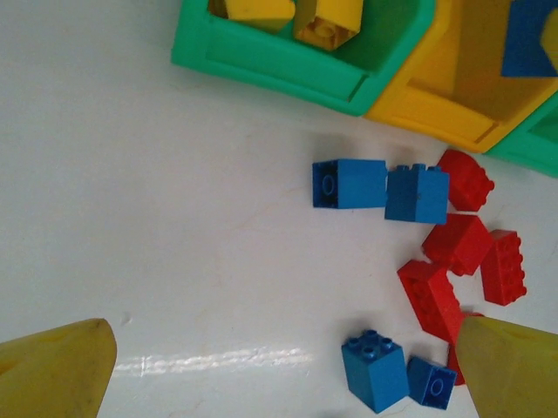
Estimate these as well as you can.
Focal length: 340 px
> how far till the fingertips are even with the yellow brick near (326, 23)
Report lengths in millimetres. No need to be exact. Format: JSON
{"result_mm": 169}
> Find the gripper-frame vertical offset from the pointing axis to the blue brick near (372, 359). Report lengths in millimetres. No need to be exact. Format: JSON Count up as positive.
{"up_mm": -123}
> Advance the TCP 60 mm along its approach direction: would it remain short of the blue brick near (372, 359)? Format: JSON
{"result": true}
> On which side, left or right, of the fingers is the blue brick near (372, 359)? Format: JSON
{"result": "right"}
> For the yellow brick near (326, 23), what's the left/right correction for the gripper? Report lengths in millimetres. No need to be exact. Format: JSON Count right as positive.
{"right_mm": 26}
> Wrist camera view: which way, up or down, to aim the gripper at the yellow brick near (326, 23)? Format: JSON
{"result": "up"}
